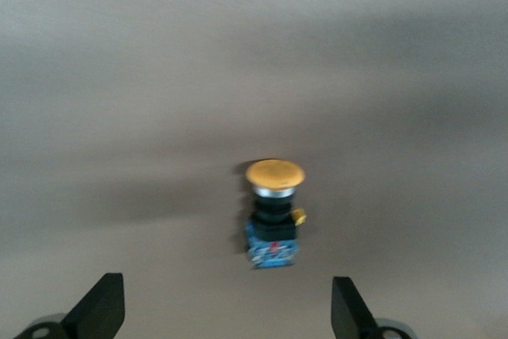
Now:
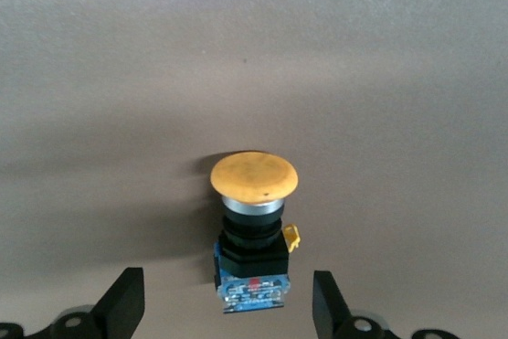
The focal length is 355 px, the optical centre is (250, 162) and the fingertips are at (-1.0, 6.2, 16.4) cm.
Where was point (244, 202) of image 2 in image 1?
[268, 188]
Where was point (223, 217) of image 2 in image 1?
[254, 199]
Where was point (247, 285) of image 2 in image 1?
[269, 248]
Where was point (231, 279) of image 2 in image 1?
[258, 243]
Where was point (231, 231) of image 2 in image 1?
[260, 208]
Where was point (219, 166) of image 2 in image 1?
[252, 168]
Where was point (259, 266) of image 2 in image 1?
[278, 233]
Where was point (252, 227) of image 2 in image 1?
[273, 206]
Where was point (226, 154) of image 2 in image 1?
[254, 161]
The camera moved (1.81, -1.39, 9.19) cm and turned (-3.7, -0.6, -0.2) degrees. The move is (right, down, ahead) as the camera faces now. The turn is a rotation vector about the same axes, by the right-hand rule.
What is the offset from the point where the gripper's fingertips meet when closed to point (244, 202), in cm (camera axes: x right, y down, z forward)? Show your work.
In image 1: (268, 188)
Lens distortion: small
With the camera's turn undone = (268, 188) rotated by (3.7, 0.6, 0.2) degrees = (272, 165)
Parallax in y = 165 - 202 = -37 px
Pixels from centre = 165 - 162 = 3 px
Depth = (focal length * move down - pixels from centre * move ahead) / parallax = (355 * (-1.39) - 3 * 9.19) / (-37) = (-493.45 - 27.57) / (-37) = -521.02 / (-37) = 14.1 cm
Right of the camera = (x - centre x) * depth / focal length = (244 - 250) * 14.1 / 355 = -0.2 cm
Down from the camera = (y - centre y) * depth / focal length = (202 - 162) * 14.1 / 355 = 1.6 cm
From the fingertips = (right, down, depth) - fingertips = (-0.2, 1.6, 14.1) - (-1.0, 6.2, 16.4) = (0.8, -4.6, -2.3) cm
Between the fingers? no
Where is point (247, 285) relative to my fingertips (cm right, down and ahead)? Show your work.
In image 1: (269, 248)
Lens distortion: small
With the camera's turn undone = (269, 248) rotated by (3.7, 0.6, 0.2) degrees = (272, 224)
Parallax in y = 224 - 285 = -61 px
Pixels from centre = 224 - 162 = 62 px
Depth = (focal length * move down - pixels from centre * move ahead) / parallax = (355 * (-1.39) - 62 * 9.19) / (-61) = (-493.45 - 569.78) / (-61) = -1063.23 / (-61) = 17.4 cm
Right of the camera = (x - centre x) * depth / focal length = (247 - 250) * 17.4 / 355 = -0.1 cm
Down from the camera = (y - centre y) * depth / focal length = (285 - 162) * 17.4 / 355 = 6.0 cm
From the fingertips = (right, down, depth) - fingertips = (-0.1, 6.0, 17.4) - (-1.0, 6.2, 16.4) = (0.9, -0.2, 1.0) cm
Between the fingers? maybe
